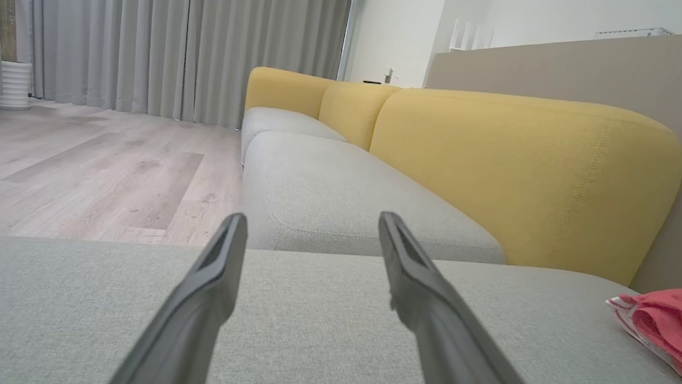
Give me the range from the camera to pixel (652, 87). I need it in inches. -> Its depth is about 34.7 in.
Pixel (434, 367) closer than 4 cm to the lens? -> no
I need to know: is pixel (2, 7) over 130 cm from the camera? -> yes
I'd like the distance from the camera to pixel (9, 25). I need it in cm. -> The camera is 216.5 cm from pixel (9, 25).
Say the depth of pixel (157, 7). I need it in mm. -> Looks like 2954 mm.
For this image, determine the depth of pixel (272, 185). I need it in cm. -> Its depth is about 81.1 cm.
